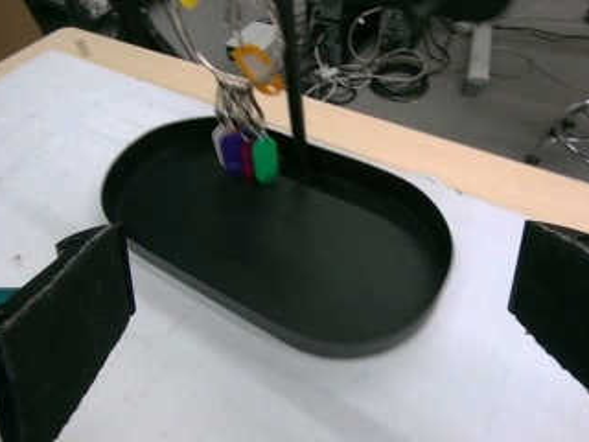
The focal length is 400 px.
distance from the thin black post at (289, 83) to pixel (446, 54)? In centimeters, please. About 162.6 cm.
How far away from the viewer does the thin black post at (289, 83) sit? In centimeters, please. 28.8 cm or so.
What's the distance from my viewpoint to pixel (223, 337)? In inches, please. Depth: 11.0 in.
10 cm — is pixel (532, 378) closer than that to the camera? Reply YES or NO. NO
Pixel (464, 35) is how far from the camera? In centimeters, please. That's 174.1 cm.
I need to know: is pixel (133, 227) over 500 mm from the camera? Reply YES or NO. NO
